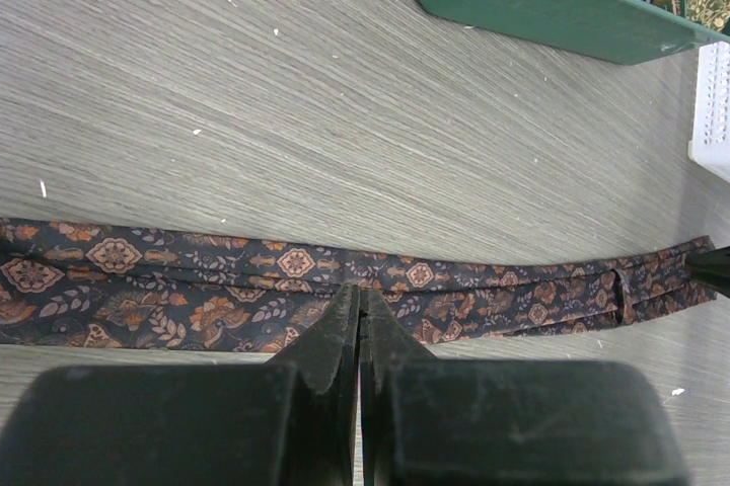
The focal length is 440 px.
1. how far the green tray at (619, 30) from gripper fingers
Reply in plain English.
roughly 31.2 centimeters
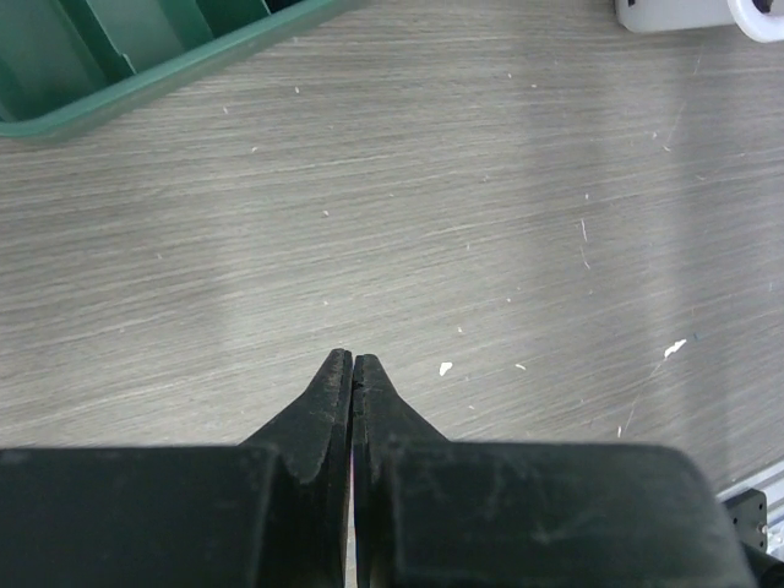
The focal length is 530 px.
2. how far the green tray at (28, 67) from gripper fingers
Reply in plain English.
roughly 21.5 centimeters
